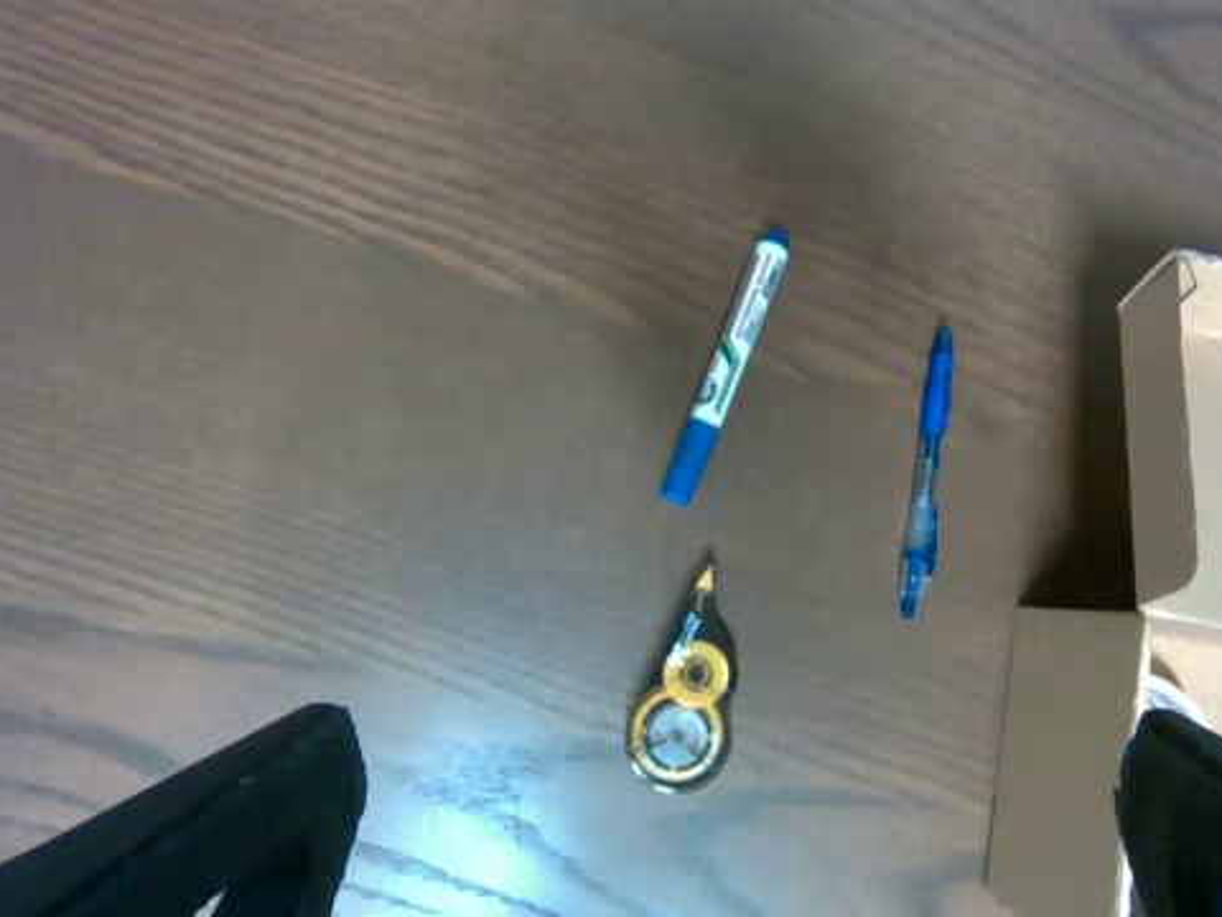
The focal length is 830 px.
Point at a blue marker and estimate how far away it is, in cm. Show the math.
Pixel: (731, 355)
Edge pixels: (675, 500), (781, 229)
Apparent size = √((781 - 675)² + (500 - 229)²) = 291 px
True size ≈ 13.9 cm
Distance from the camera = focal length · true size / apparent size = 830 · 13.9 / 291 = 39.6 cm
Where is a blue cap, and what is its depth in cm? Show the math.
Pixel: (691, 457)
Edge pixels: (674, 499), (704, 424)
Apparent size = √((704 - 674)² + (499 - 424)²) = 81 px
True size ≈ 3.7 cm
Distance from the camera = focal length · true size / apparent size = 830 · 3.7 / 81 = 37.9 cm
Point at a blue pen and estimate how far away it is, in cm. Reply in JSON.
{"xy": [917, 569], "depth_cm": 39.3}
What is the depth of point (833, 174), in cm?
41.8
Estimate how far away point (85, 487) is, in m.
0.35
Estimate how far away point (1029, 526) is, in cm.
40.8
